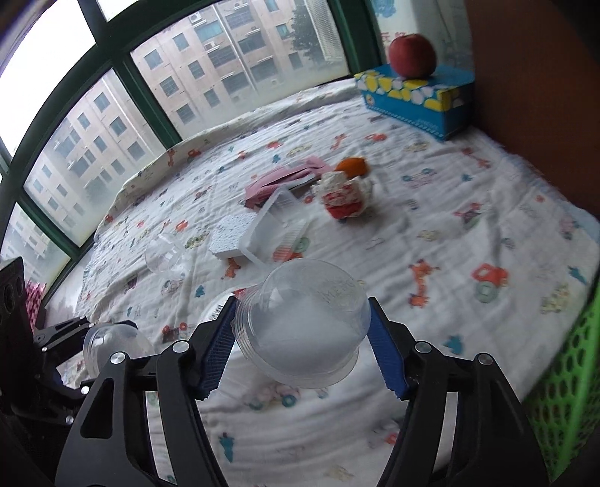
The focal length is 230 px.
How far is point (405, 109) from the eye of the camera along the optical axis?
0.318 meters

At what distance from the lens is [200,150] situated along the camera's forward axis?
54.7cm

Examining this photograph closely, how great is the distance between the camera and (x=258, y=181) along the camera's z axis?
1.105ft

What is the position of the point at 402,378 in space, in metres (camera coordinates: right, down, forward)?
(0.034, 0.046, 0.063)

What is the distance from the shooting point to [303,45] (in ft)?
1.607

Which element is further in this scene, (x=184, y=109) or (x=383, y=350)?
(x=184, y=109)

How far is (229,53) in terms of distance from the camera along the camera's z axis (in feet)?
1.458

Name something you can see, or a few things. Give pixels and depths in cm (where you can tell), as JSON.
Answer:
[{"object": "green mesh basket", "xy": [563, 393]}, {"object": "orange peel", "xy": [351, 167], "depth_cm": 29.2}, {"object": "red apple", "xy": [413, 56]}, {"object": "blue tissue box", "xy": [416, 99], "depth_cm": 27.3}, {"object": "clear domed plastic cup", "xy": [304, 326]}, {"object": "crumpled wrapper", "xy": [345, 197], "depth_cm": 22.9}]

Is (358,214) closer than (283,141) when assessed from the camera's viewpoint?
Yes

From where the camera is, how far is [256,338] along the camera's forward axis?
0.328ft

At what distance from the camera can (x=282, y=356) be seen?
0.098 metres

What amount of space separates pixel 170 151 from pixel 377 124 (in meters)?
0.520

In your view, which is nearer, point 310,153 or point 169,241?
point 169,241

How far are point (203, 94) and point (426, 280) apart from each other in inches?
26.18

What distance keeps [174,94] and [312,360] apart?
0.680 metres

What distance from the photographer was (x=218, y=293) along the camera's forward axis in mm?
258

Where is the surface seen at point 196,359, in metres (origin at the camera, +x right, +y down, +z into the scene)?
(-0.038, 0.042, 0.069)

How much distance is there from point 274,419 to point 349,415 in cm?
6.4
